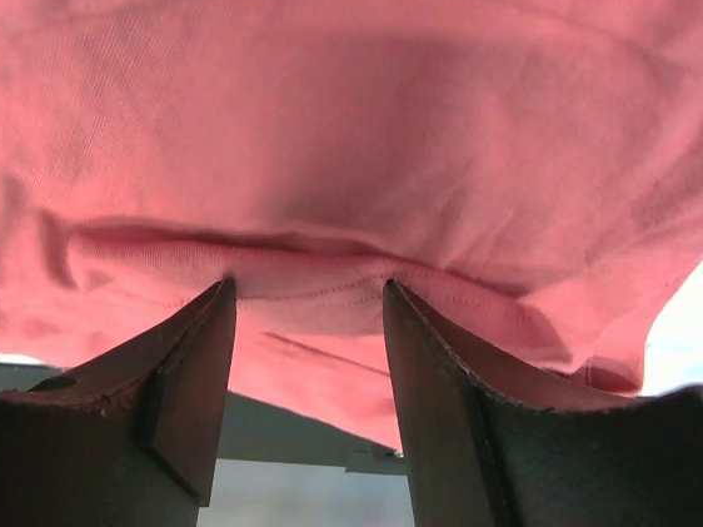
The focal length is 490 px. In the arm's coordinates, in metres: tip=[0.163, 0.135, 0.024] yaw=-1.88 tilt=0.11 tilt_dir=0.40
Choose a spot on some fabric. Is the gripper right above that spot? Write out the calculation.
Fabric: pixel (312, 113)
Where the gripper would land: (309, 283)
Offset right in the image ≈ 0.000 m
Offset up in the image ≈ 0.058 m
Image right, in the arm's axes = (cos(yaw), sin(yaw)) = (cos(-1.88), sin(-1.88)) = (-0.304, -0.953)
Image up, in the arm's axes = (-sin(yaw), cos(yaw)) = (0.953, -0.304)
Move = offset right × image right + offset up × image up = 0.000 × (-0.304, -0.953) + 0.058 × (0.953, -0.304) = (0.055, -0.018) m
Target = tip + move = (0.163, 0.135) + (0.055, -0.018) = (0.218, 0.117) m
Length of the move = √(0.055² + (-0.018)²) = 0.058 m
Lined up (within 0.02 m)? 0.058 ≥ 0.02, so no
